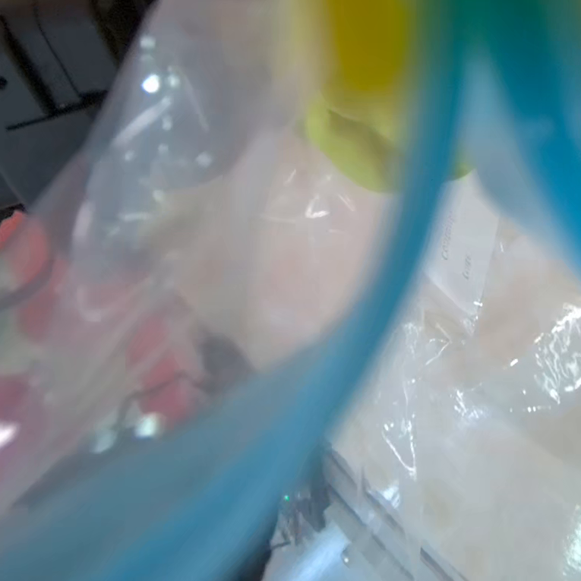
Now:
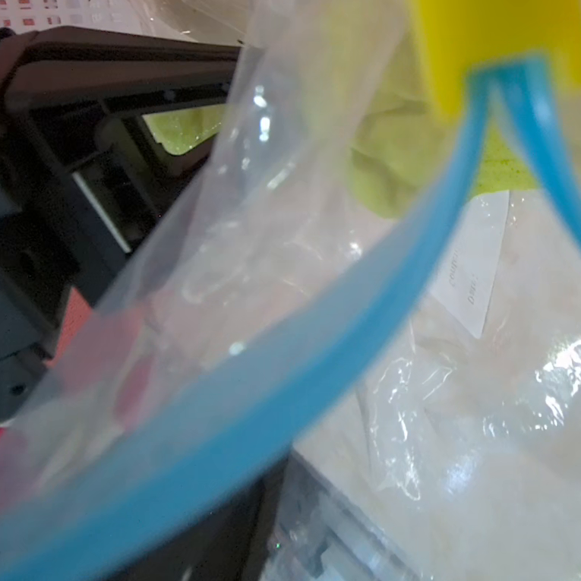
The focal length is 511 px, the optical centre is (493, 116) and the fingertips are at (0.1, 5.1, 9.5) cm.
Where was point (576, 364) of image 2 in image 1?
[576, 350]
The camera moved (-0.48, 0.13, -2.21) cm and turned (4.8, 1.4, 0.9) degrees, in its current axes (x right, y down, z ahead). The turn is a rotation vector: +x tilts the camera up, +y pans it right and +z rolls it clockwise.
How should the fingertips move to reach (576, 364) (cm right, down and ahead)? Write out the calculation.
Same point in image 1: (576, 350)
Lens distortion: small
Corrected for the turn = (576, 350) rotated by (-4.8, -1.4, -0.9) degrees = (571, 402)
Disparity in y = 402 - 364 = 38 px
Pixels from centre = 402 - 116 = 286 px
Depth = (focal length × move down - pixels from centre × move ahead) / disparity = (511 × 0.13 - 286 × (-2.21)) / 38 = (66.43 - (-632.06)) / 38 = 698.49 / 38 = 18.4 cm
Right of the camera ≈ 3.0 cm
Down from the camera ≈ 8.3 cm
From the fingertips = (right, down, depth) - fingertips = (3.0, 8.3, 18.4) - (0.1, 5.1, 9.5) = (2.9, 3.2, 8.9) cm
Is that point where the fingertips would close? no
